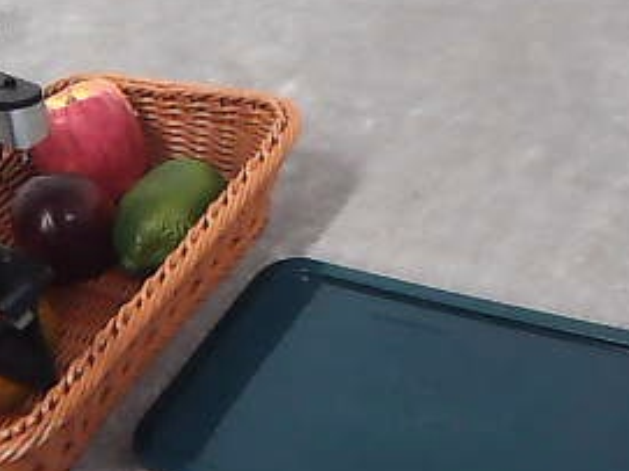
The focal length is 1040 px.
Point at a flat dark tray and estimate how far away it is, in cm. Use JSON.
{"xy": [453, 441], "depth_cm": 48.7}
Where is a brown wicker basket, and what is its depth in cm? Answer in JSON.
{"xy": [121, 337], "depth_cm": 49.9}
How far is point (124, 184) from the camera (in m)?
0.618
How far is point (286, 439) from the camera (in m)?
0.508
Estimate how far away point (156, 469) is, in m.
0.512
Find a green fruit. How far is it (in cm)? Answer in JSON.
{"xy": [168, 209], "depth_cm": 56.7}
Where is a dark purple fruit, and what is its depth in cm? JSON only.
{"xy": [61, 219], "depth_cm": 57.5}
